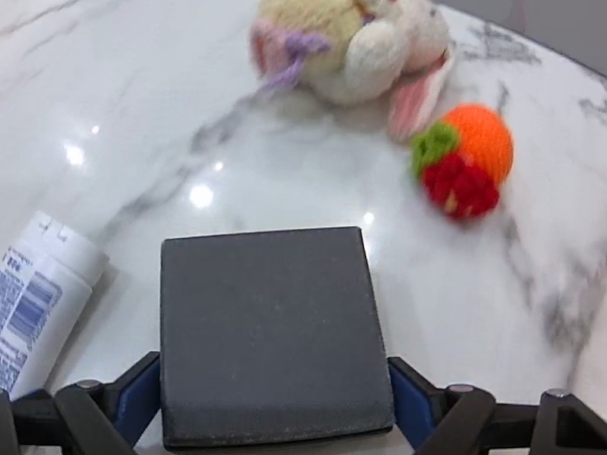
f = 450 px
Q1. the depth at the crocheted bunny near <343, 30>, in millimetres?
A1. ~180 mm

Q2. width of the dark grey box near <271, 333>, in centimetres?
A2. ~6.2 cm

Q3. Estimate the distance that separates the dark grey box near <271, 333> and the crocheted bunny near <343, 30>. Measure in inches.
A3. ~5.5 in

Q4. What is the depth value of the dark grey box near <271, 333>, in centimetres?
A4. ~12.0 cm

